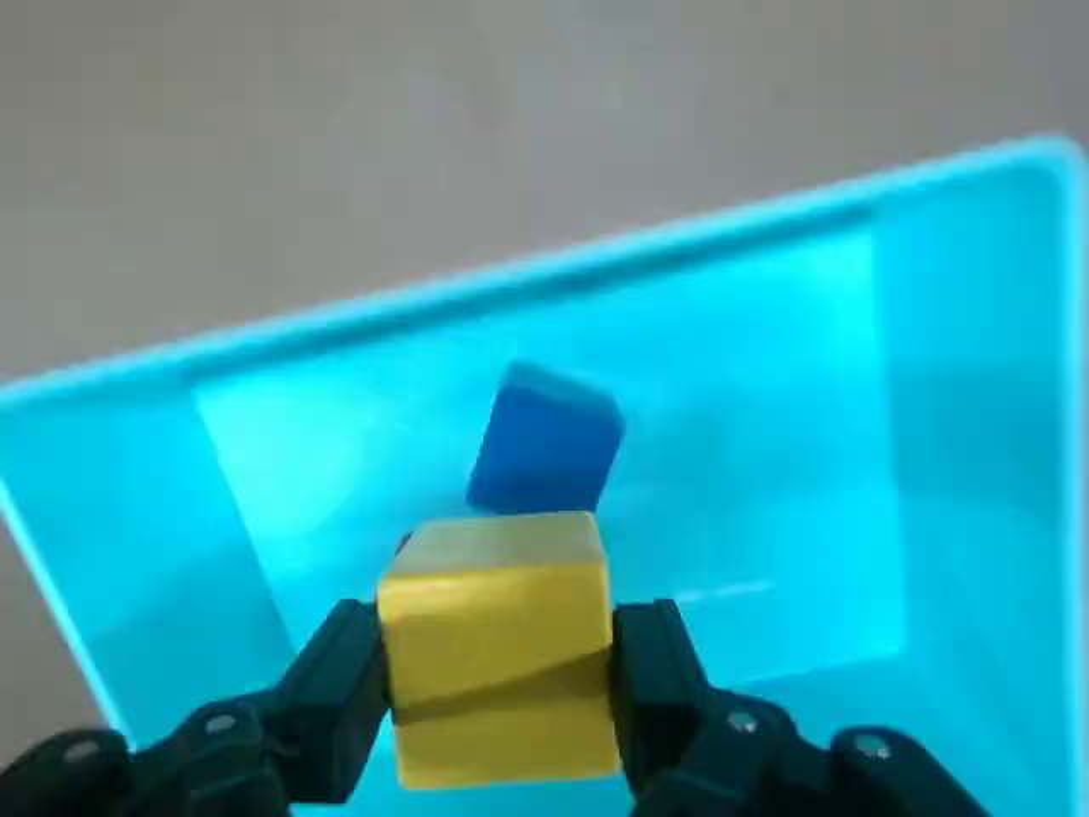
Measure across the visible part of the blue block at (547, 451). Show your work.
True size ≈ 4.8 cm
Opposite edges: (485, 432), (609, 471)
Size in the image = √((609 - 485)² + (471 - 432)²) = 130 px
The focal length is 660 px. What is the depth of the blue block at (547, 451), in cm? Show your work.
Distance = focal length × true size / size in the image = 660 × 4.8 / 130 = 24.4 cm
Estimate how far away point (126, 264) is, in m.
0.272
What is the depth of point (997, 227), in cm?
20.2
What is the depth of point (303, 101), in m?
0.256
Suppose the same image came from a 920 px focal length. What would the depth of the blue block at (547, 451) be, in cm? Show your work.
Distance = focal length × true size / size in the image = 920 × 4.8 / 130 = 34.0 cm
